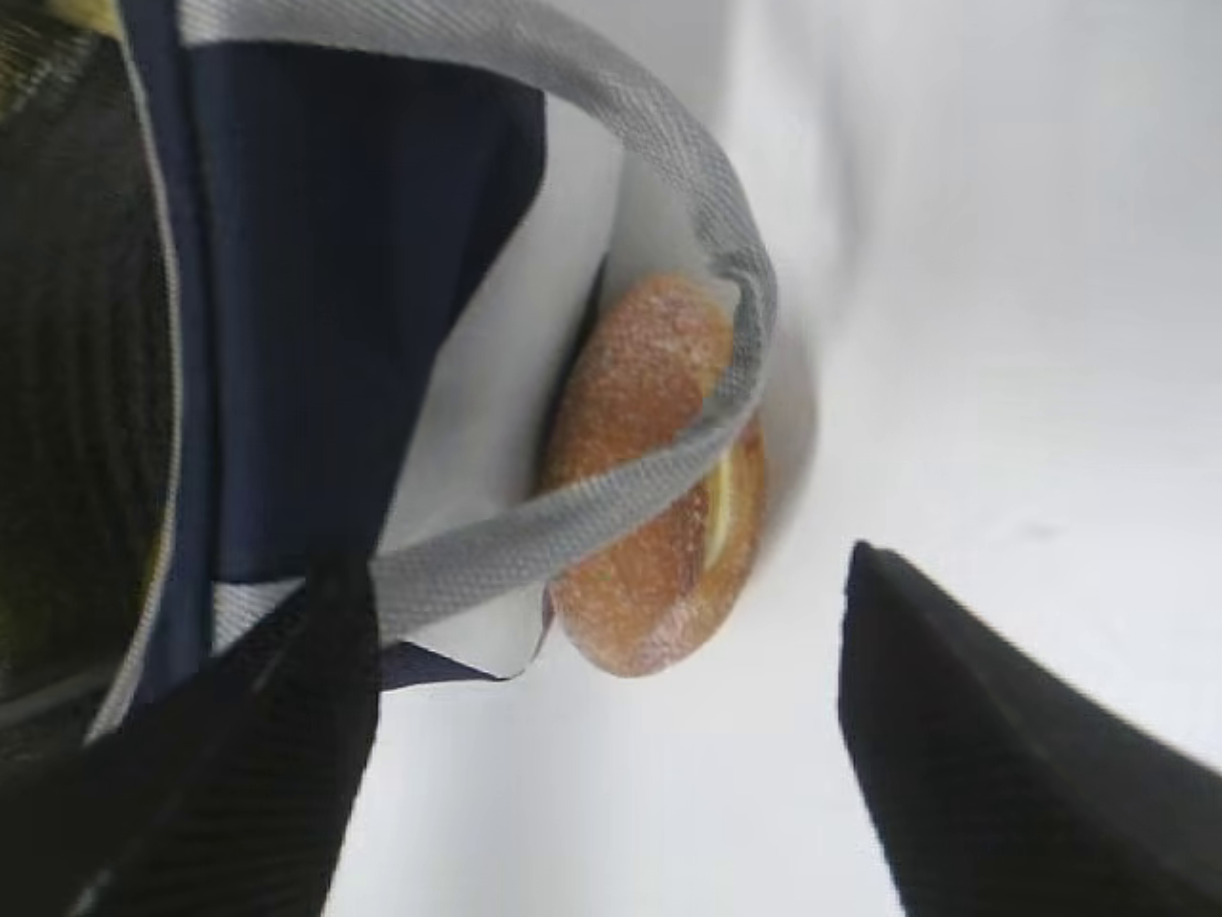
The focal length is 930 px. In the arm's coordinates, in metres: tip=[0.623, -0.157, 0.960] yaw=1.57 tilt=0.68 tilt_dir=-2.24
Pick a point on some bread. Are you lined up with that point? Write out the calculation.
Bread: pixel (634, 577)
Spot straight below the gripper: (912, 499)
Gap right in the picture: about -0.056 m
Gap up in the picture: about -0.018 m
Picture right, in the arm's axes = (cos(yaw), sin(yaw)) = (cos(1.57), sin(1.57)) = (0.001, 1.000)
Picture up, in the arm's axes = (-sin(yaw), cos(yaw)) = (-1.000, 0.001)
Move = gap right * picture right + gap up * picture up = -0.056 * (0.001, 1.000) + (-0.018) * (-1.000, 0.001) = (0.018, -0.056) m
Target = tip + move = (0.623, -0.157) + (0.018, -0.056) = (0.641, -0.213) m
Length of the move = sqrt(0.018^2 + (-0.056)^2) = 0.059 m
Lined up (within 0.02 m)? 0.059 >= 0.02, so no
